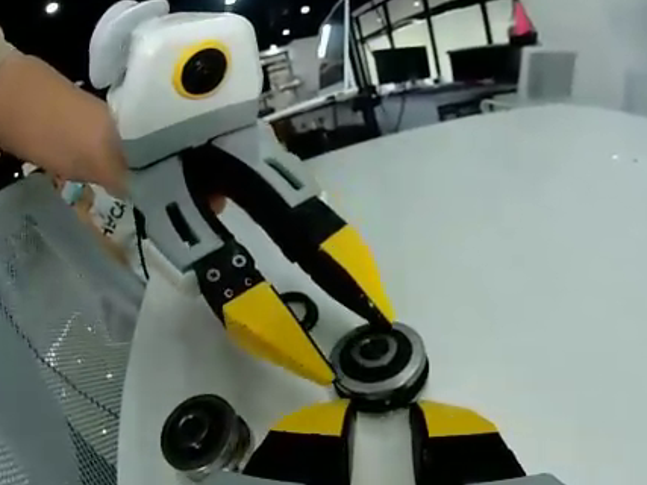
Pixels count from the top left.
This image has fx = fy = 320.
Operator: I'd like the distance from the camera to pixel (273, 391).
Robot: 14.9 cm
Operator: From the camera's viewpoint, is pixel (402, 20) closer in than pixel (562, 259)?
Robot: nope
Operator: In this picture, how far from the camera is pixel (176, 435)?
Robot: 11.1 cm
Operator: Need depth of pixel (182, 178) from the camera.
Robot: 13.9 cm
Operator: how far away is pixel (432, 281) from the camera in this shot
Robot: 19.3 cm
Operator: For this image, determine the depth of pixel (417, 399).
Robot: 12.3 cm
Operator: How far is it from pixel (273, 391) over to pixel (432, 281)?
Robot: 11.7 cm
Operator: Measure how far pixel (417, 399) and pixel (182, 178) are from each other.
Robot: 14.5 cm
